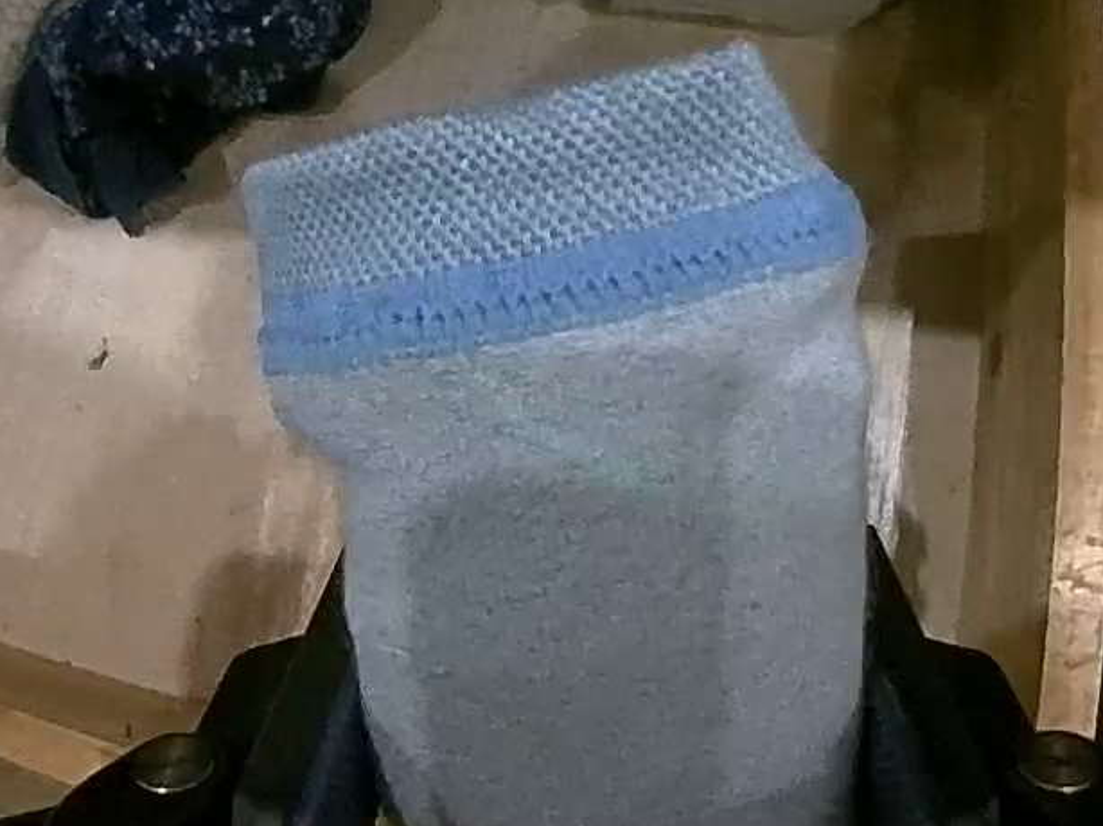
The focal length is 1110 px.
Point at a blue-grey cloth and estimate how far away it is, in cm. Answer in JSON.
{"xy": [563, 334], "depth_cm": 8.4}
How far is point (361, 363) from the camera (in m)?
0.083
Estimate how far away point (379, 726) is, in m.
0.093
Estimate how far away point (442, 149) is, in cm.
8.7
